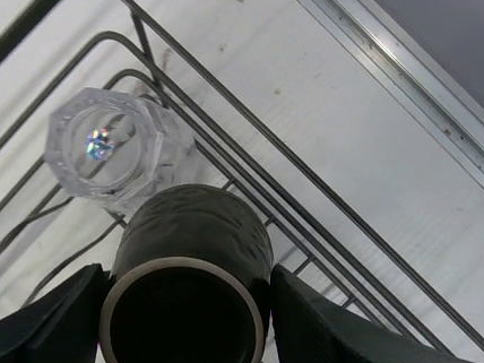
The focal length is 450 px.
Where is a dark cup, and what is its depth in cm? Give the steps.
Position in the image: (186, 312)
Edge pixels: (112, 278), (269, 318)
Size in the image = √((269 - 112)² + (318 - 278)²) = 162 px
Actual size ≈ 4.7 cm
Depth = focal length · actual size / size in the image = 450 · 4.7 / 162 = 13.1 cm
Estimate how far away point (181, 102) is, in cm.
27.0
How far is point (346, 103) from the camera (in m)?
0.256
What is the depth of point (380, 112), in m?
0.253
